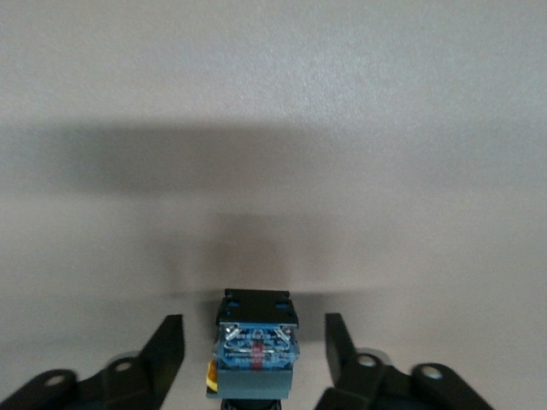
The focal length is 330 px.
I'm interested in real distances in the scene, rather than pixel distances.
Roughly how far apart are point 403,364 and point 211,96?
162 millimetres

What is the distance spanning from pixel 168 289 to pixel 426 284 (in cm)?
12.4

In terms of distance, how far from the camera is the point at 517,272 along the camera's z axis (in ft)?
0.535

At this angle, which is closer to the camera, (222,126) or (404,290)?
(222,126)

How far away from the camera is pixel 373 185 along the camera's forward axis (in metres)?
0.147

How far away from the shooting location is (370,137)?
0.466 feet

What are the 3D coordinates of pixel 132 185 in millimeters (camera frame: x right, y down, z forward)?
(-61, -9, 141)

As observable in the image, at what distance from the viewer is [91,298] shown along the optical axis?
0.498ft

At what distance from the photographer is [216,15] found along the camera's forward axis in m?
0.127

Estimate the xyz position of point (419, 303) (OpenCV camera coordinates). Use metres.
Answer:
(0.071, 0.048, 0.164)

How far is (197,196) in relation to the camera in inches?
5.65

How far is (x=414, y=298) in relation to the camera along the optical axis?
0.163m

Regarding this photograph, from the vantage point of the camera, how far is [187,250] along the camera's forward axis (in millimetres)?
149

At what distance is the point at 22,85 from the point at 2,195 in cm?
4.6

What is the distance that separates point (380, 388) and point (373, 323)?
2.61 inches

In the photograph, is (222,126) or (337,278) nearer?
(222,126)

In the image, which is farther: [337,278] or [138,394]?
[337,278]

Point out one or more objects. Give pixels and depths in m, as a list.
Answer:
- button [257,346]: 0.130 m
